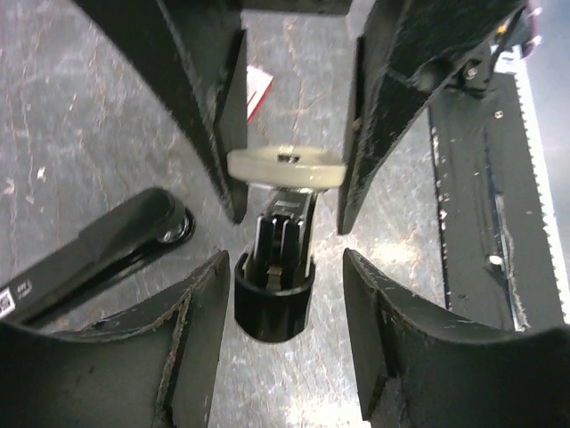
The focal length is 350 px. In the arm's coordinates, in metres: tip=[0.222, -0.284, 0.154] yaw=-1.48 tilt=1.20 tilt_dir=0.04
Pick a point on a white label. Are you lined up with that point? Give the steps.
White label: pixel (6, 302)
Where the gripper would land, going straight down: (284, 260)
Gap right in the image ≈ -0.166 m
Gap up in the image ≈ -0.011 m
Image right, in the arm's axes = (cos(yaw), sin(yaw)) = (cos(-1.48), sin(-1.48)) = (0.091, -0.996)
Image up, in the arm's axes = (-sin(yaw), cos(yaw)) = (0.996, 0.091)
Move = gap right * image right + gap up * image up = -0.166 * (0.091, -0.996) + (-0.011) * (0.996, 0.091) = (-0.026, 0.164) m
New position = tip + move = (0.222, -0.284) + (-0.026, 0.164) = (0.196, -0.120) m
Distance to move = sqrt((-0.026)^2 + 0.164^2) = 0.166 m
Lined up (within 0.02 m)? 0.166 >= 0.02, so no
